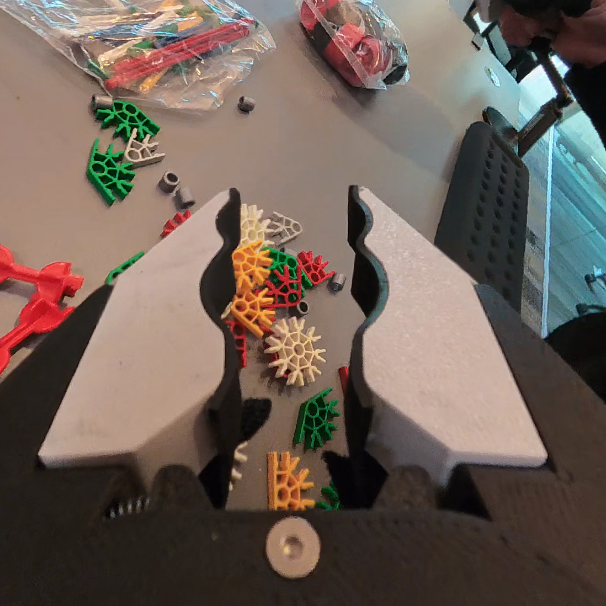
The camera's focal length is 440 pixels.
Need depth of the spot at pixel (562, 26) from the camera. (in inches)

Approximately 13.5 in.

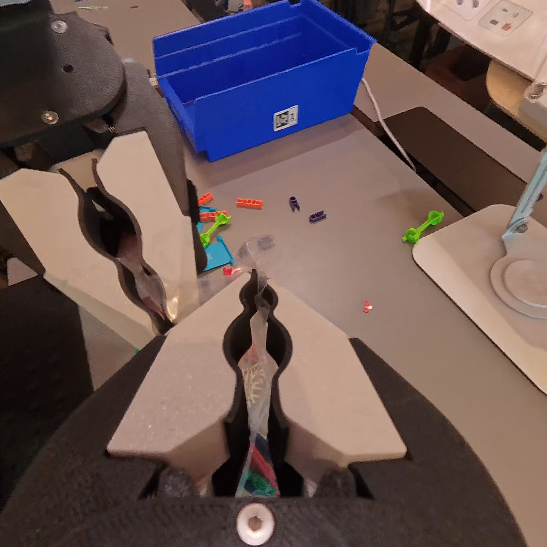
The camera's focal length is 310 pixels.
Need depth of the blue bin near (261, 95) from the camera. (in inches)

Approximately 18.7 in.

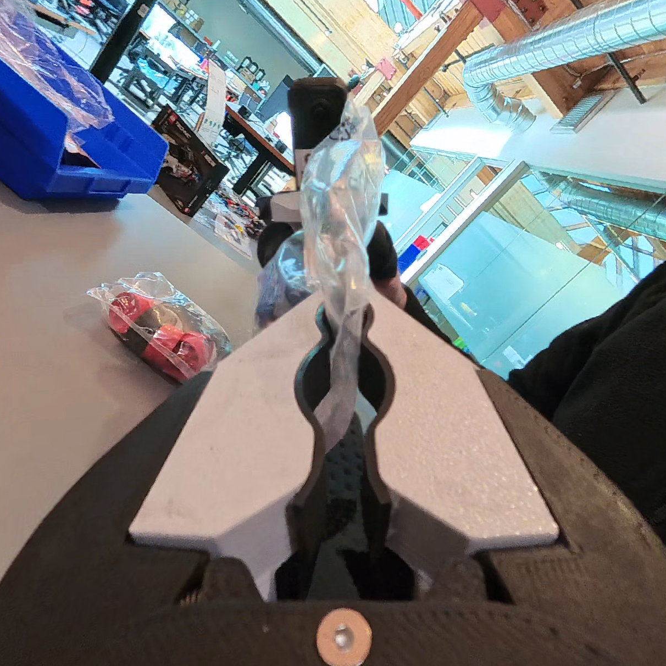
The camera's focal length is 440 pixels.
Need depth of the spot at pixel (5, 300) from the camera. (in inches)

Approximately 13.5 in.

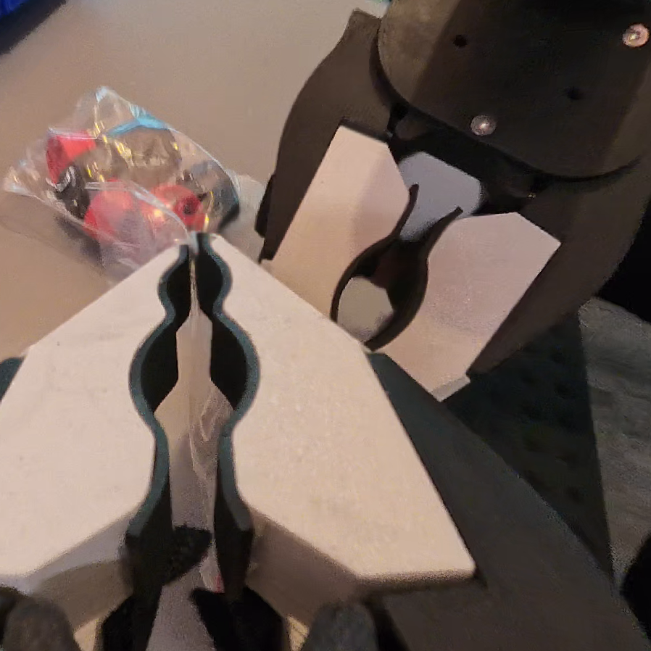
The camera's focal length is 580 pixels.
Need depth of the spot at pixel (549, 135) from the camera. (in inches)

Approximately 6.2 in.

